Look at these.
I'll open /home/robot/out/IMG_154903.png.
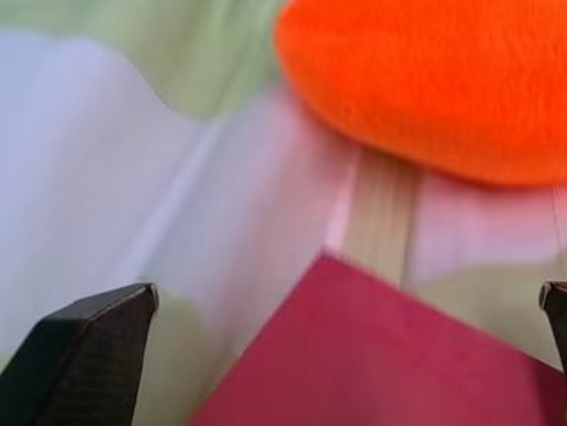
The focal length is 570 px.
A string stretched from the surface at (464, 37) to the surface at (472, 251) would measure 49 millimeters.
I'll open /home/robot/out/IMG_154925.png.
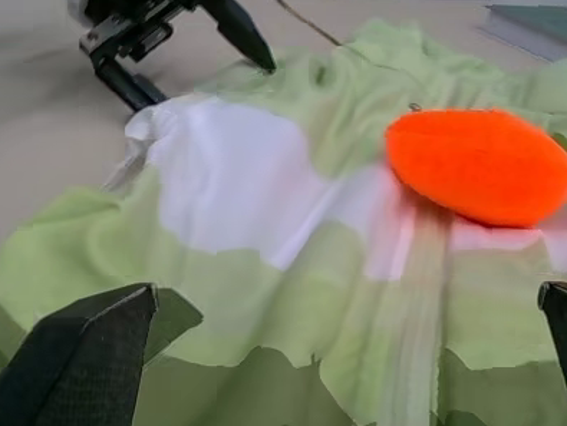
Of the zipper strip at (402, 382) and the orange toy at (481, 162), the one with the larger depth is the orange toy.
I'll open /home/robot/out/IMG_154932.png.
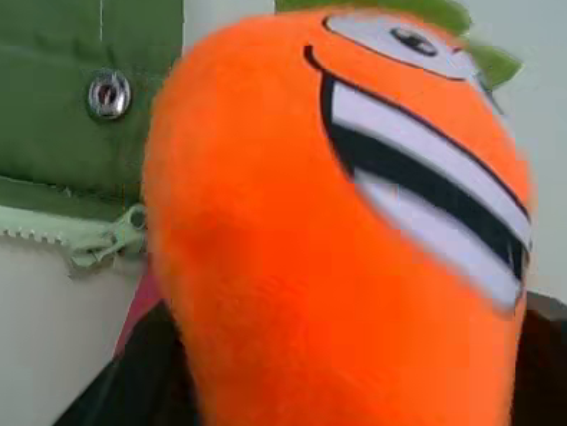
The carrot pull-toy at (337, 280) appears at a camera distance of 60 millimeters.
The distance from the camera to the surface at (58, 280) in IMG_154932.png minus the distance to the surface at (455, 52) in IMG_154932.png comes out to 52 millimeters.
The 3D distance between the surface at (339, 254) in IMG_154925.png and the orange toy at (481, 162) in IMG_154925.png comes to 79 millimeters.
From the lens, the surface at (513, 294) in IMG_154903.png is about 124 millimeters away.
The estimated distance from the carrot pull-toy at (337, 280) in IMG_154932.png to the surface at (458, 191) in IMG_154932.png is 22 millimeters.
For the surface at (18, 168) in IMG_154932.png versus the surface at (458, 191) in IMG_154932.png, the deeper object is the surface at (18, 168) in IMG_154932.png.
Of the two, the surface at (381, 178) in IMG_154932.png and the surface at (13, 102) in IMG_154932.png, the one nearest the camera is the surface at (381, 178) in IMG_154932.png.
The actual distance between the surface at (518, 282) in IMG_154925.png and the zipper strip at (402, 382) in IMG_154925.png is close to 78 millimeters.
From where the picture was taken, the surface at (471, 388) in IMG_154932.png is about 60 millimeters away.
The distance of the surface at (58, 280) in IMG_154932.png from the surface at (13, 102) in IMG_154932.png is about 52 millimeters.
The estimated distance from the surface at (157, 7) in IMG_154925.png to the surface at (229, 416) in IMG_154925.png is 296 millimeters.
